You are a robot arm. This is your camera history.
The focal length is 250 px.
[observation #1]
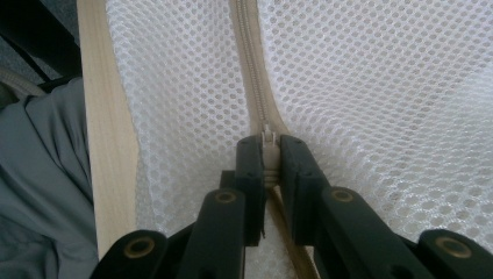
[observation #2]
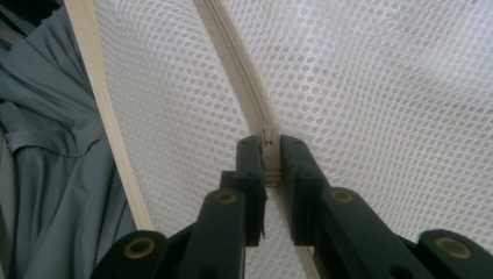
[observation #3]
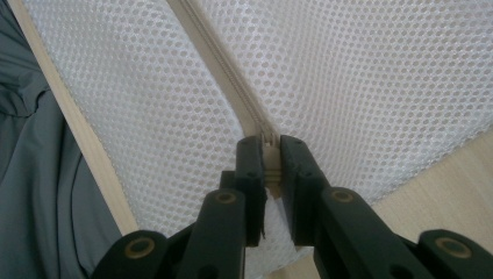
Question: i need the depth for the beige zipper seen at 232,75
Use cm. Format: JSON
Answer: {"estimate_cm": 10.2}

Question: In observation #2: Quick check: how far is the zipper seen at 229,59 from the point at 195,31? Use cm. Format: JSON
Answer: {"estimate_cm": 1.8}

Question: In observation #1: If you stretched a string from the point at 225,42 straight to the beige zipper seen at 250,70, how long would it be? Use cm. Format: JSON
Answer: {"estimate_cm": 1.9}

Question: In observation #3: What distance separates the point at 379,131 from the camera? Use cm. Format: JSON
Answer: {"estimate_cm": 13.7}

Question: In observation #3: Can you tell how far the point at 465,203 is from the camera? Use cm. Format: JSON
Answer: {"estimate_cm": 13.3}

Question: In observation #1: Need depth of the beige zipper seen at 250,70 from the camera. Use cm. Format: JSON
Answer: {"estimate_cm": 10.7}

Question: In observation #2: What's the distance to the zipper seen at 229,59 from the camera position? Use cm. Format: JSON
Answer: {"estimate_cm": 10.1}

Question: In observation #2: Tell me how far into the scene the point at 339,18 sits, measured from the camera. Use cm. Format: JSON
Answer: {"estimate_cm": 12.3}

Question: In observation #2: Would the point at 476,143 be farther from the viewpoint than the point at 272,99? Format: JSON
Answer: {"estimate": true}

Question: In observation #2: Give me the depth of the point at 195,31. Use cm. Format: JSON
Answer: {"estimate_cm": 10.2}

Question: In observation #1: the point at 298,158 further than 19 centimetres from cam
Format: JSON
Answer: {"estimate": false}

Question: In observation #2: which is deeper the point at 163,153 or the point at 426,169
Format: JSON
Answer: {"estimate": "point at 426,169"}

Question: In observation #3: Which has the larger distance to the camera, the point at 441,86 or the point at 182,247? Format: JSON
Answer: {"estimate": "point at 441,86"}

